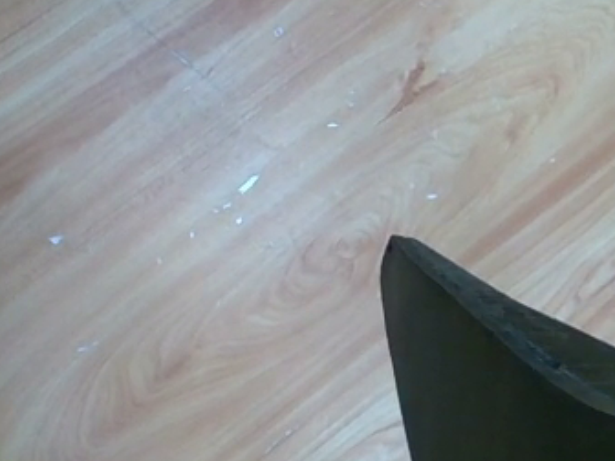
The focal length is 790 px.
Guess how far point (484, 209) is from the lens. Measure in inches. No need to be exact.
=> 13 in
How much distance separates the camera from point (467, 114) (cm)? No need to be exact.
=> 32 cm
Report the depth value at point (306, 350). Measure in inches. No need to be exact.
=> 12 in
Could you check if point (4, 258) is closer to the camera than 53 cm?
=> Yes
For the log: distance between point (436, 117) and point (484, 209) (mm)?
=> 46 mm
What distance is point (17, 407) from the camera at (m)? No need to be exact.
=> 0.26 m
